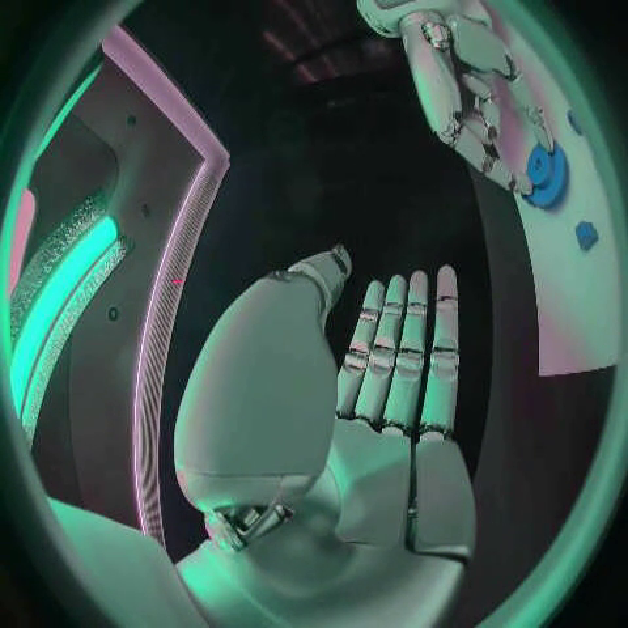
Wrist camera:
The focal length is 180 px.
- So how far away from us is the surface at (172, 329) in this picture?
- It's roughly 1103 mm from the lens.
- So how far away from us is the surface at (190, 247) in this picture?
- It's roughly 1180 mm from the lens.
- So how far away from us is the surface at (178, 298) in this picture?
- It's roughly 1137 mm from the lens.
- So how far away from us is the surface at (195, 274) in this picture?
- It's roughly 1109 mm from the lens.
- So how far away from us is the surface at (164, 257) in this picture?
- It's roughly 1020 mm from the lens.
